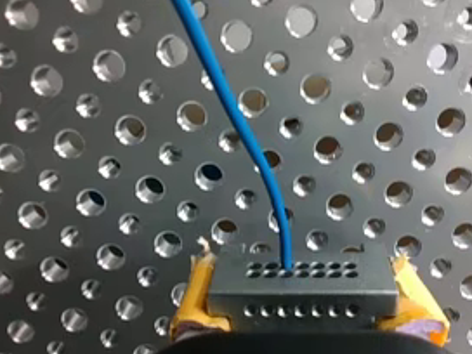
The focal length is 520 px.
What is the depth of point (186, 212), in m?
0.178
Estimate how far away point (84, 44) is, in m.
0.158
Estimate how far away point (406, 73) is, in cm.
16.4
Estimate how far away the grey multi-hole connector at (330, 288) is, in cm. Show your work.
True size: about 4.0 cm
Edge pixels: (210, 291), (396, 287)
Size in pixels = sqrt((396 - 210)^2 + (291 - 287)^2) = 186 px
Distance from the camera = focal length * true size / size in pixels = 520 * 4.0 / 186 = 11.2 cm
